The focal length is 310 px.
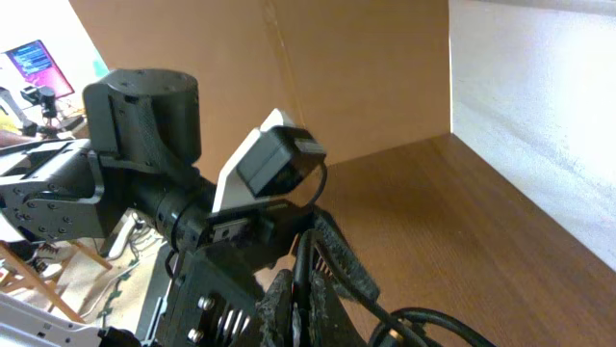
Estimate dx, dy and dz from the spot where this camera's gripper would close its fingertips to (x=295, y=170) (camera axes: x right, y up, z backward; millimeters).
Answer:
(-6, 37, -97)

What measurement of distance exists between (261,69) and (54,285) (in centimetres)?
175.4

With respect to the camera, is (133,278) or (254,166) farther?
(133,278)

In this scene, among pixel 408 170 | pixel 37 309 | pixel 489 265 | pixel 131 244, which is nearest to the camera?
pixel 37 309

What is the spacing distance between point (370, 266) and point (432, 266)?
115mm

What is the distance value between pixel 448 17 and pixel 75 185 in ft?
2.778

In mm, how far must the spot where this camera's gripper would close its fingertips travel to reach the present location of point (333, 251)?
148

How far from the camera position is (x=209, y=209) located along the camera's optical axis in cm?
21.5

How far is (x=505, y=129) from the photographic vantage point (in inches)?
26.41

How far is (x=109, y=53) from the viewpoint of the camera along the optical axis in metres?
0.718

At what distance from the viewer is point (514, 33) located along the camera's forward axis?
568 mm

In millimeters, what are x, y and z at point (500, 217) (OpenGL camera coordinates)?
(397, -90, -630)

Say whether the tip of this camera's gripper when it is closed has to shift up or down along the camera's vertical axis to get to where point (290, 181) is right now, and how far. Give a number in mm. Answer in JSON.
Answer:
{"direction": "up", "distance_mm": 29}

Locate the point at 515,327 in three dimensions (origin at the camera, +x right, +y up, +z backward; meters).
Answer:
(0.312, -0.229, -0.459)

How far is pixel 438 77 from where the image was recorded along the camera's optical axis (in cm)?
84.2

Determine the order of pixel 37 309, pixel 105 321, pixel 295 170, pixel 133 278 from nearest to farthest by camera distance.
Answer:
pixel 295 170
pixel 37 309
pixel 105 321
pixel 133 278

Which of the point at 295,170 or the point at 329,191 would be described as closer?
the point at 295,170

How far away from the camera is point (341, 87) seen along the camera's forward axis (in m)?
0.822

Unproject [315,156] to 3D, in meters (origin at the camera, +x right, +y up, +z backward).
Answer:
(0.006, 0.010, -0.196)

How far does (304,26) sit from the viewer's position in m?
0.736

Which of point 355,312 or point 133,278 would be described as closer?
point 355,312

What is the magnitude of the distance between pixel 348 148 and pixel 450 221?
1.191ft

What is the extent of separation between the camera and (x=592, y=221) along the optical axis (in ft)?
1.671

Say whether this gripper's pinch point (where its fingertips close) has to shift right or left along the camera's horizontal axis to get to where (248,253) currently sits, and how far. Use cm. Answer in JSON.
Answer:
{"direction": "left", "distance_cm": 3.8}

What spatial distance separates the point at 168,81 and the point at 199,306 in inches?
5.93

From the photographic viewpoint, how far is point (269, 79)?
789 millimetres

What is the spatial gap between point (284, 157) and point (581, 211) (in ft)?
1.966
